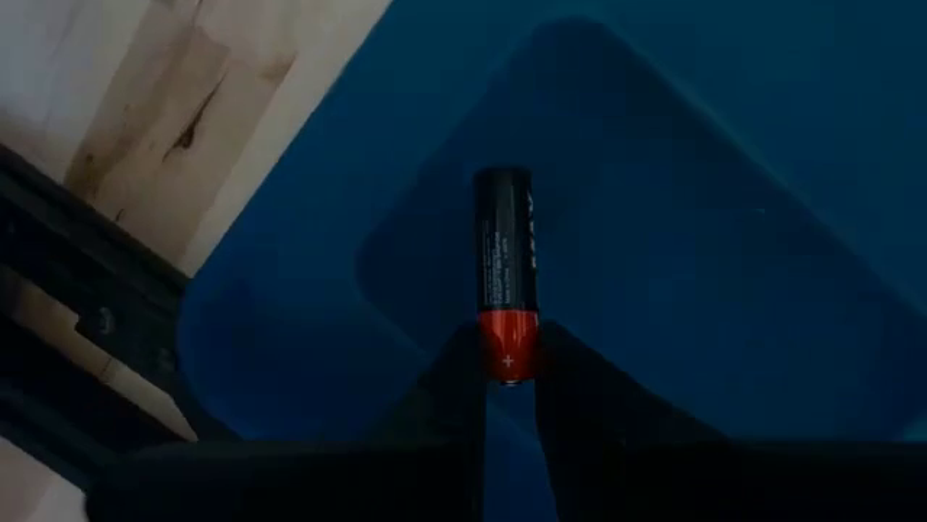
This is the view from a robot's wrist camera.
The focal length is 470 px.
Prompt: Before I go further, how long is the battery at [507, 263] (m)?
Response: About 0.049 m

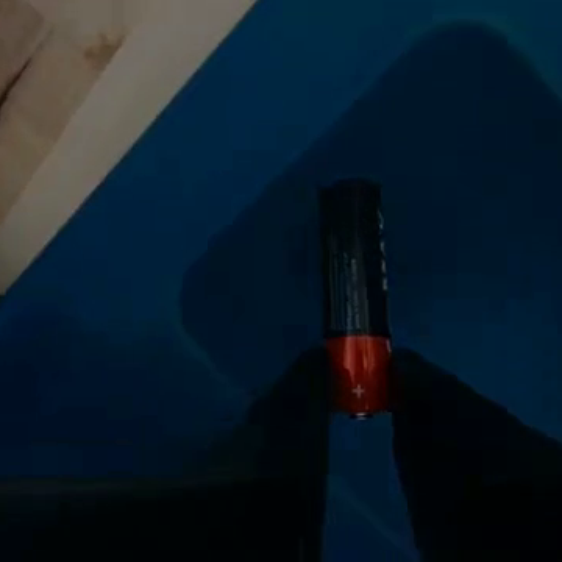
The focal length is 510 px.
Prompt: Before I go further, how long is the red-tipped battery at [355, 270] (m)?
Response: About 0.049 m

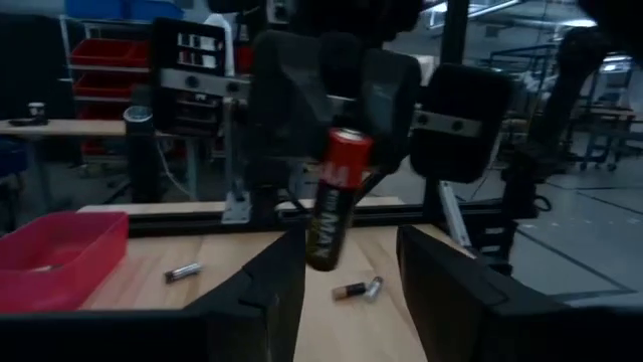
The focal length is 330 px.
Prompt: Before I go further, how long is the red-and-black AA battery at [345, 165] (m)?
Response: About 0.047 m

